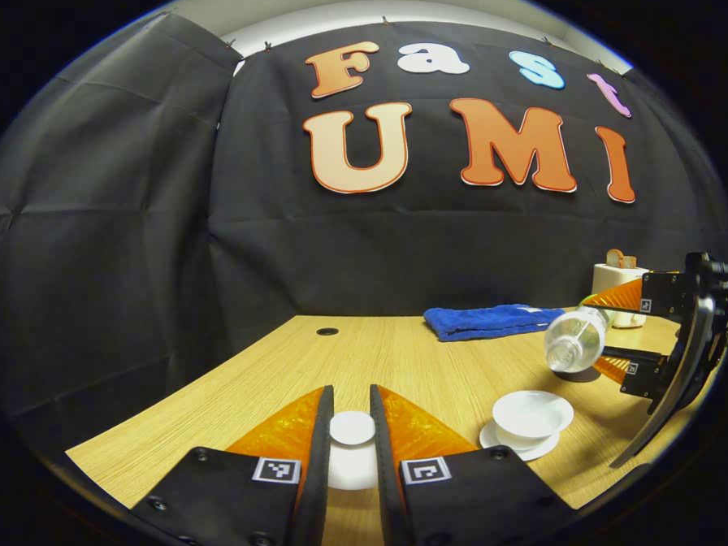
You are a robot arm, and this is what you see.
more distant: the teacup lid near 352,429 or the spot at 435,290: the spot at 435,290
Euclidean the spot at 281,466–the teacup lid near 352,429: 0.044 meters
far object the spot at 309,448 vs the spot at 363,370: the spot at 363,370
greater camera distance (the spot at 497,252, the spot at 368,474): the spot at 497,252
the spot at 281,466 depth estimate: 0.058 meters
